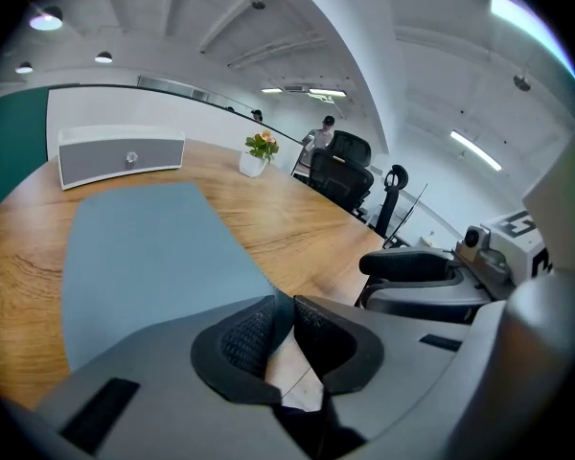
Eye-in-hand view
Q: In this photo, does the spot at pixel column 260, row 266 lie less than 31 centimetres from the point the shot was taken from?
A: yep
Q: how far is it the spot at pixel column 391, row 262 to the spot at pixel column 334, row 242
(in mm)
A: Approximately 165 millimetres.
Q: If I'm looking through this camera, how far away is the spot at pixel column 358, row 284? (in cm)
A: I'd say 22.0 centimetres.
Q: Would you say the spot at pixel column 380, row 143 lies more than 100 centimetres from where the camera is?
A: yep
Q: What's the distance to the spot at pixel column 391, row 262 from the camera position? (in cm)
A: Roughly 14.6 centimetres.
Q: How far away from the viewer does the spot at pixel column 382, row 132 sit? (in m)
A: The spot at pixel column 382, row 132 sits about 2.402 metres away.
